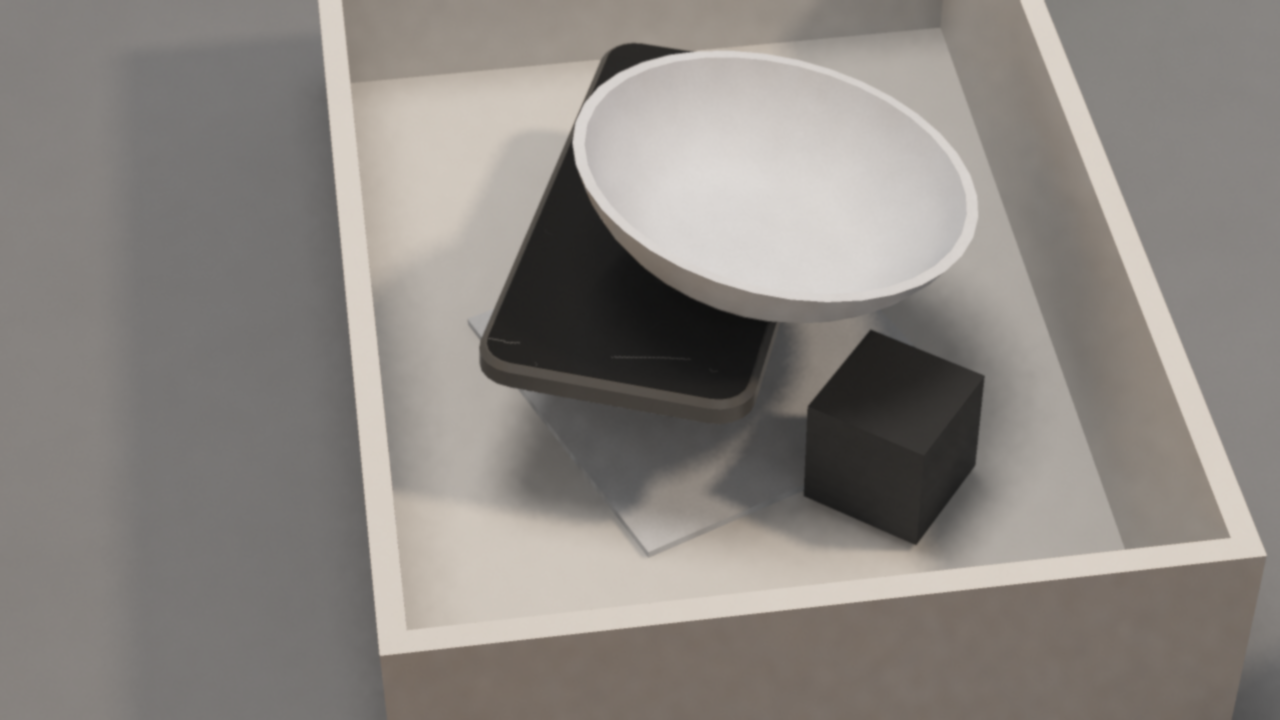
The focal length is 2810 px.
Of the bowl at (773, 185) and the spot at pixel (452, 707), which has the smaller depth? the spot at pixel (452, 707)
Of the spot at pixel (523, 31) and the cube at (892, 436), which has the smaller depth? the cube at (892, 436)
Of the spot at pixel (896, 445) and the spot at pixel (1179, 257), which has the smaller depth? the spot at pixel (896, 445)
